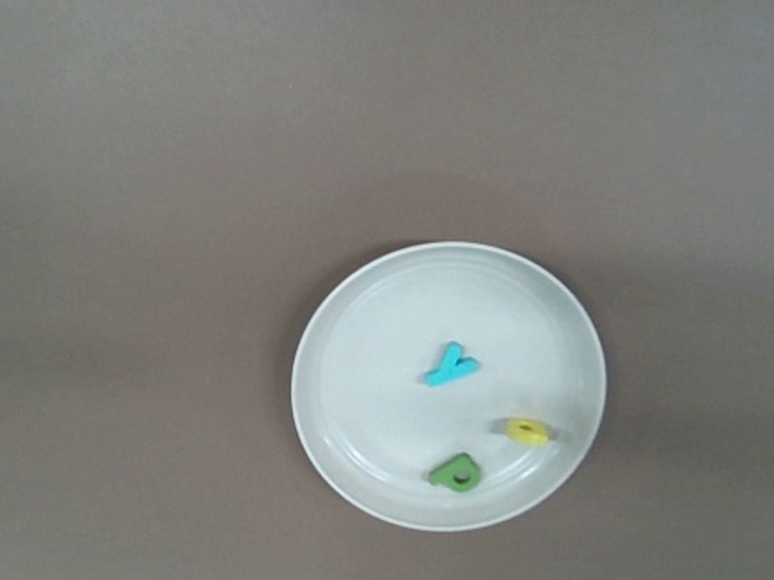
What's the distance from my viewpoint to the plate at column 375, row 426 (centimeters)? Number only.

46.6

The plate at column 375, row 426: how wide (centimeters)? Number only.

19.8

